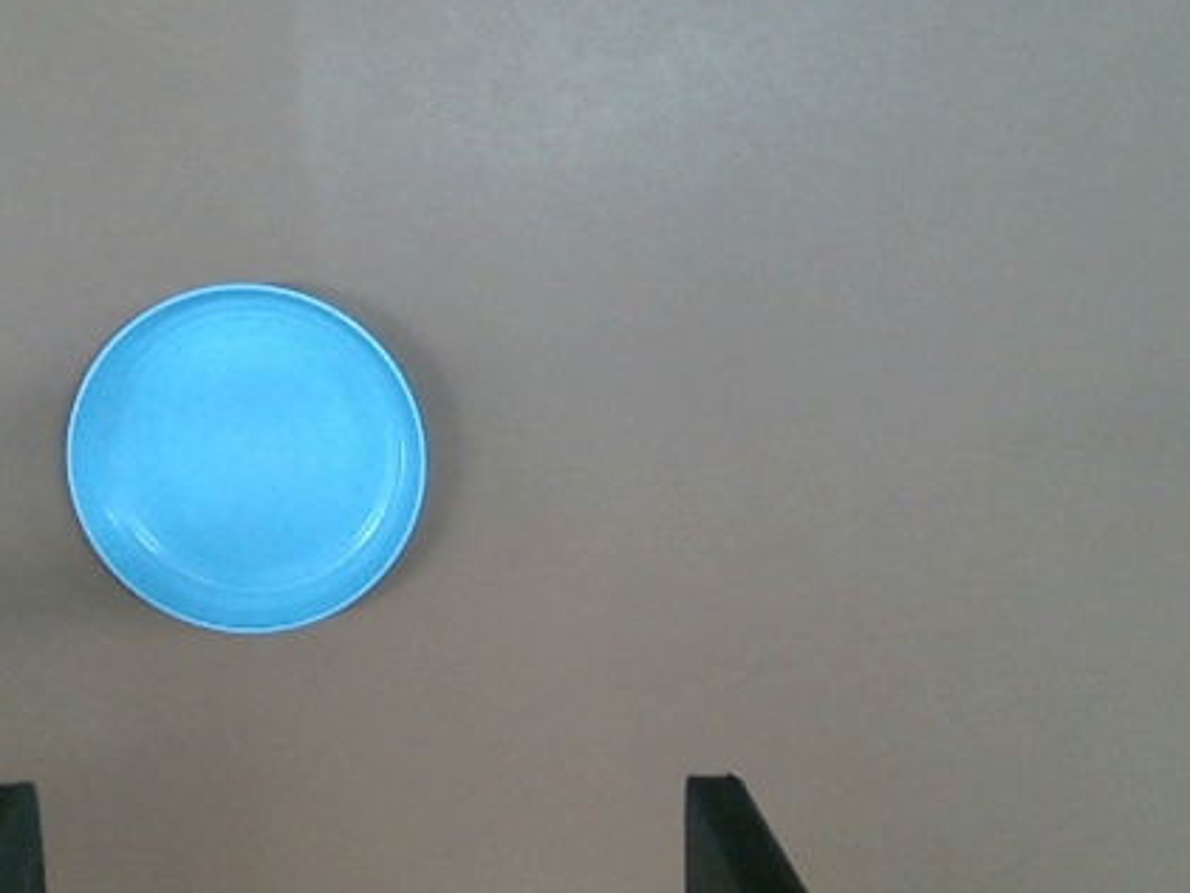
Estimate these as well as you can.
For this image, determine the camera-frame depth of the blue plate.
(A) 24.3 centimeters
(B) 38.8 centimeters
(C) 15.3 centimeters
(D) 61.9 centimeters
D
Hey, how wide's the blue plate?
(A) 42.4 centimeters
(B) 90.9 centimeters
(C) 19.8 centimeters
C
